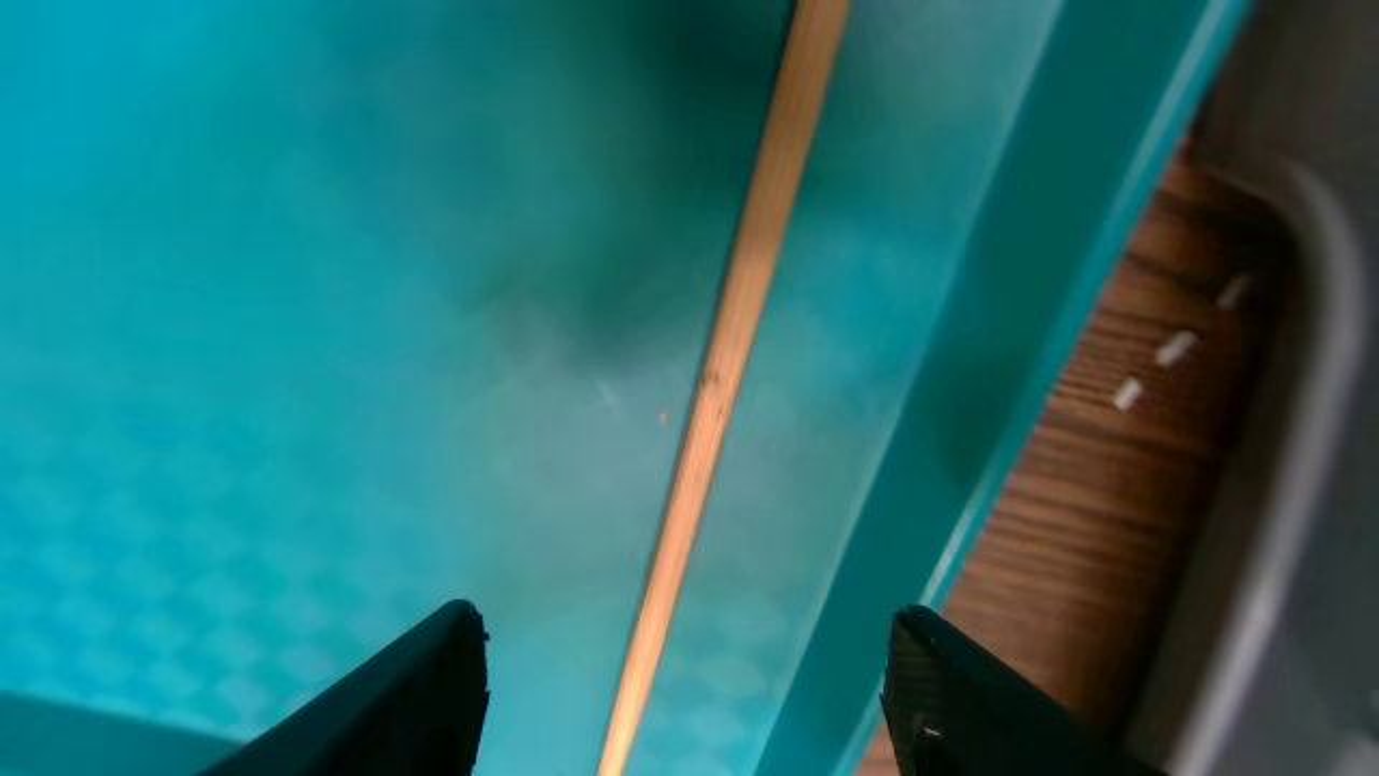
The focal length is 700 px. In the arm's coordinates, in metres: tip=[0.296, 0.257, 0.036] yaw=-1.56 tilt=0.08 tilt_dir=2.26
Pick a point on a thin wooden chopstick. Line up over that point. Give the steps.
Thin wooden chopstick: at (662, 585)
Going straight down, the gripper lands at: (697, 474)
Gap right in the image ≈ -0.007 m
Gap up in the image ≈ -0.028 m
Image right, in the arm's axes = (cos(yaw), sin(yaw)) = (cos(-1.56), sin(-1.56)) = (0.011, -1.000)
Image up, in the arm's axes = (-sin(yaw), cos(yaw)) = (1.000, 0.011)
Move = gap right × image right + gap up × image up = -0.007 × (0.011, -1.000) + (-0.028) × (1.000, 0.011) = (-0.028, 0.007) m
Goal = tip + move = (0.296, 0.257) + (-0.028, 0.007) = (0.268, 0.264) m
Length of the move = √((-0.028)² + 0.007²) = 0.029 m
Already lined up (within 0.02 m)? 0.029 ≥ 0.02, so no
